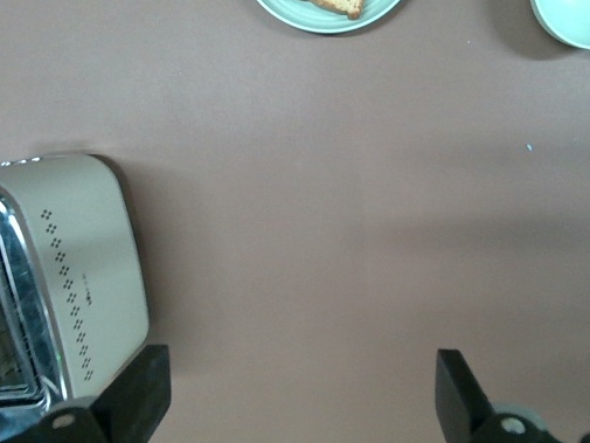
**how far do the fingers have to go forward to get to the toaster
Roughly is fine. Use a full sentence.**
Looking down the gripper's axis, the fingertips are behind the toaster by 22 cm.

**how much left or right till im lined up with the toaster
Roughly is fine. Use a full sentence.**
The lateral shift required before the jaws line up with the toaster is 23 cm to the left.

